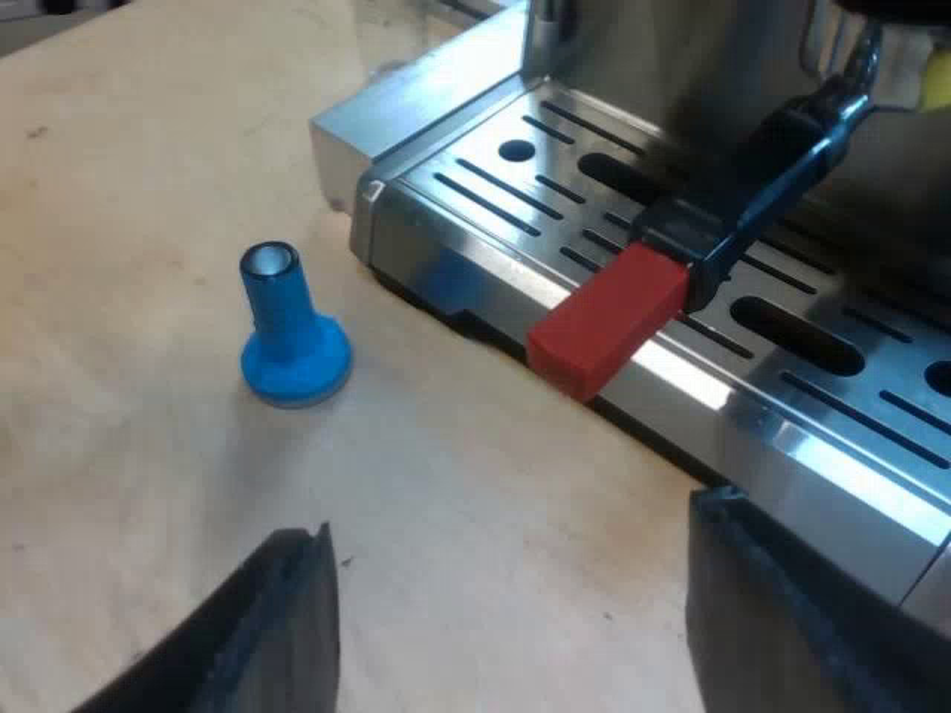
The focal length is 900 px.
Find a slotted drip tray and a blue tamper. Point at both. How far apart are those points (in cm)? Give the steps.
Slotted drip tray: at (553, 177), depth ≈ 43.1 cm
Blue tamper: at (294, 357), depth ≈ 40.6 cm
Offset in the image plane ≈ 14.6 cm
Depth offset = 43.1 - 40.6 = 2.5 cm
Total distance = √(offset in the image plane² + depth offset²) = √(14.6² + 2.5²) = 14.8 cm
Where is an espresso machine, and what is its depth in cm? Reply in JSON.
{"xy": [681, 196], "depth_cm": 26.1}
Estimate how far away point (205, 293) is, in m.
0.467
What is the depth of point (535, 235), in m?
0.406
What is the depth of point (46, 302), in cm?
46.5
